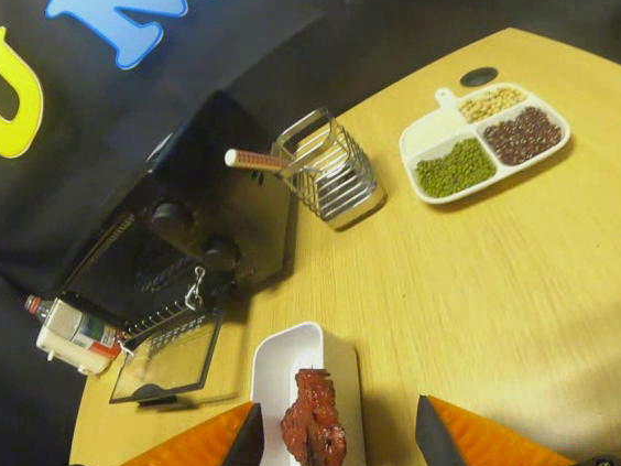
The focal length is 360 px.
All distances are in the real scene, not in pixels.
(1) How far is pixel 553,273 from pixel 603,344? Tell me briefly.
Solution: The estimated distance from pixel 603,344 to pixel 553,273 is 0.065m.
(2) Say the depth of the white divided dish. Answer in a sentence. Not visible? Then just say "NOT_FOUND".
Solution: The white divided dish has a depth from the camera of 0.337m.
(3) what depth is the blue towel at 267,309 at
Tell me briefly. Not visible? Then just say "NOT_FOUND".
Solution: NOT_FOUND
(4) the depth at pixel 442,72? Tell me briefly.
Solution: The z-distance from the camera to pixel 442,72 is 0.453m.
